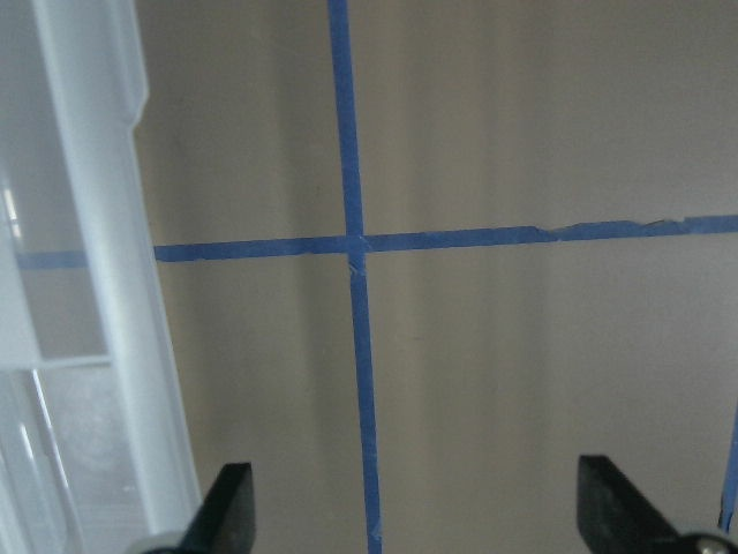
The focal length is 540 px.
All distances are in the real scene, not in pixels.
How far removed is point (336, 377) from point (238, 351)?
0.206 feet

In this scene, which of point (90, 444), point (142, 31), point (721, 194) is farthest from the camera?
point (90, 444)

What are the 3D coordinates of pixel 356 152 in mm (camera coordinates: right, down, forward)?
(-8, -69, 296)

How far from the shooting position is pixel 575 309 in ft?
1.059

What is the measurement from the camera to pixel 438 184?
0.989 feet

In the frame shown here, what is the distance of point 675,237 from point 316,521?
0.957ft

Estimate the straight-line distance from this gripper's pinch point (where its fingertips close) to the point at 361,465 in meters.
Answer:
0.206

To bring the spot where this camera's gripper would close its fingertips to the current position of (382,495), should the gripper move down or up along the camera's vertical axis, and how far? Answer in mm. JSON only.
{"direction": "down", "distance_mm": 90}

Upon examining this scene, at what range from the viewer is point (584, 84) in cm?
28.6

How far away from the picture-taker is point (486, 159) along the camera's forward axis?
29.8 centimetres

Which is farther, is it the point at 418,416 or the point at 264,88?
the point at 418,416

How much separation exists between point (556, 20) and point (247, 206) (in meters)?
0.192

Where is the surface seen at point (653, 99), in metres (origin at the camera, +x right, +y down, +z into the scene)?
(0.152, -0.096, 0.289)

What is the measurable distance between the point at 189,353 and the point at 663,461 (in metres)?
0.315

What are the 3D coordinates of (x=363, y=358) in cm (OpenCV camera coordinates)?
(-0.5, 5.0, 33.2)

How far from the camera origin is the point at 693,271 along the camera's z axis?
1.038 feet

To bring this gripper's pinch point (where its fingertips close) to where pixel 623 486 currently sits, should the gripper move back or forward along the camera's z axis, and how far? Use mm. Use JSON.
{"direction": "back", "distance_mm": 35}

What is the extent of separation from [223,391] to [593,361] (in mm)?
232

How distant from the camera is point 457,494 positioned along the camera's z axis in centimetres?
36.1

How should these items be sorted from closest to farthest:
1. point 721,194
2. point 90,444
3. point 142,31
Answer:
point 142,31
point 721,194
point 90,444

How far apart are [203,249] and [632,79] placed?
0.836 ft

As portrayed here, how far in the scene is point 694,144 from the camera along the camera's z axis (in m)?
0.295

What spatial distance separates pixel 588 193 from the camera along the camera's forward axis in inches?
11.93

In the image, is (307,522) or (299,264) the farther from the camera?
(307,522)

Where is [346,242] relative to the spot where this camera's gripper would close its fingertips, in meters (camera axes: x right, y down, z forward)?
(-0.026, -0.077, 0.151)

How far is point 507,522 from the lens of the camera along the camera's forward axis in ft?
1.207
